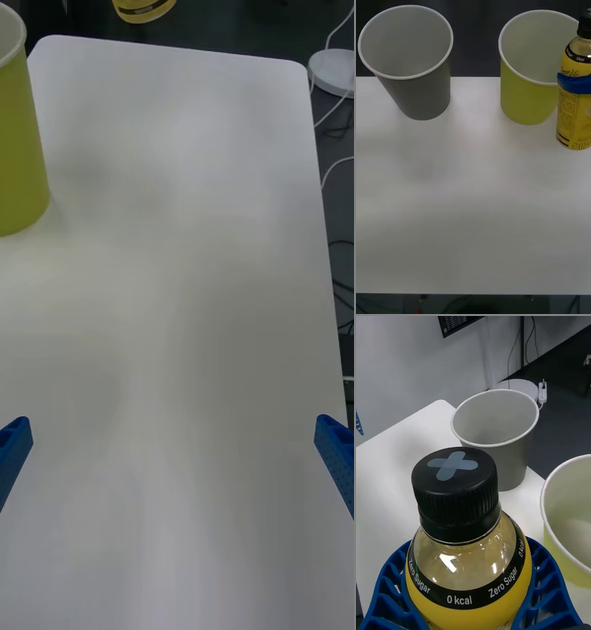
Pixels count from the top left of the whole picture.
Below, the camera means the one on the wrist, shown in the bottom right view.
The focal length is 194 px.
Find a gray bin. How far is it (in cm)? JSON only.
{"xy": [495, 434], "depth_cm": 62.0}
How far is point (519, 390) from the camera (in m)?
2.10
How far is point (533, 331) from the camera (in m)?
2.15
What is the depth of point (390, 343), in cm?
144.8
